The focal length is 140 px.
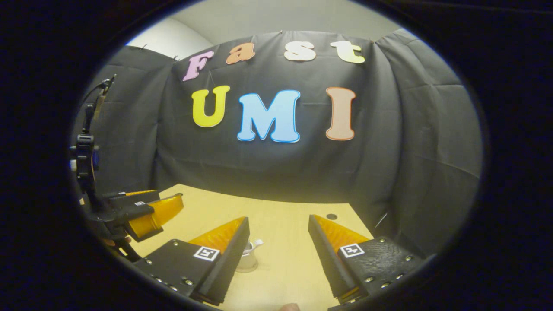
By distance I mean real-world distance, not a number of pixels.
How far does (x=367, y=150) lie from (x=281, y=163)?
435mm

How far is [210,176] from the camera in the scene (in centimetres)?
80.2

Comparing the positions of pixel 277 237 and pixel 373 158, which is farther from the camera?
pixel 373 158

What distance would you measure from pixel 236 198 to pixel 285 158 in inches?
13.80

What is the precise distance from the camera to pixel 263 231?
0.441 m

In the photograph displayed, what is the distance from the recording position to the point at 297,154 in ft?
2.164

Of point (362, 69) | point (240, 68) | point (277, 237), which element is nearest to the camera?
point (277, 237)

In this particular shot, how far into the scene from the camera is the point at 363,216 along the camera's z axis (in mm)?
589

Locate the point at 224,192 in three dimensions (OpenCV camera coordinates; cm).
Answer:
(-33.4, 23.9, 80.4)

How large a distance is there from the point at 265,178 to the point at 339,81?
0.701m

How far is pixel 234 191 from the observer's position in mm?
783

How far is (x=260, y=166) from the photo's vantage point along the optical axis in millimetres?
720

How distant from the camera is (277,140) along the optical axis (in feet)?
2.201

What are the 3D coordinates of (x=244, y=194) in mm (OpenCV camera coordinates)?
(-189, 231, 771)

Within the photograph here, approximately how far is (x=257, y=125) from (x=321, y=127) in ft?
1.053

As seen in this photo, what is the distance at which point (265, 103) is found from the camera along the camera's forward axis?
0.659m

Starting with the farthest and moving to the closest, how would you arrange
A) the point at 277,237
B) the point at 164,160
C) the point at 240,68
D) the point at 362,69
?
the point at 164,160 → the point at 240,68 → the point at 362,69 → the point at 277,237

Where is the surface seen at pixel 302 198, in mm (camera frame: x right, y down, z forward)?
(134, 234, 703)

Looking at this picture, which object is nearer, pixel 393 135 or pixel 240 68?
pixel 393 135

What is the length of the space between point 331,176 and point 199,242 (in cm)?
66.0

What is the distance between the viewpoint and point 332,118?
0.583m

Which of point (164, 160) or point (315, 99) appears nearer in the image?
point (315, 99)

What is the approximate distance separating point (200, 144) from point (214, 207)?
456 mm
